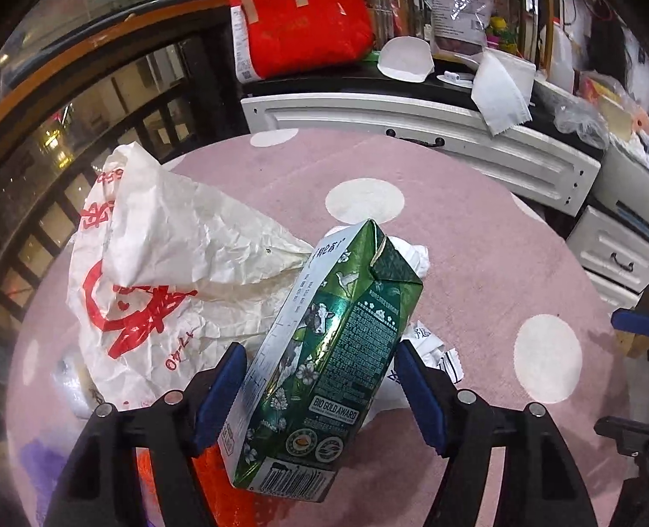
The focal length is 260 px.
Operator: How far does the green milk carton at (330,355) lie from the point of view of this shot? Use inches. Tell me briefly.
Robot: The green milk carton at (330,355) has a depth from the camera of 3.4 in.
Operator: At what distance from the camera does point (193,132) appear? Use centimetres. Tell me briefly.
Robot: In this image, the depth of point (193,132) is roughly 102.5 cm.
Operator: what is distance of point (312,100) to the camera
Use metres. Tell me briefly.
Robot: Measured from the camera, point (312,100) is 0.458 m away.
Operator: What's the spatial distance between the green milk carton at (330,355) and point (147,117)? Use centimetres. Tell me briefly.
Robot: The Euclidean distance from the green milk carton at (330,355) to point (147,117) measures 117.8 cm.
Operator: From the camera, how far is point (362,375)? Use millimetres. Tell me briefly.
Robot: Measured from the camera, point (362,375) is 91 mm away.
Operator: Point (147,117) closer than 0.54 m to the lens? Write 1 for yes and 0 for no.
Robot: 0
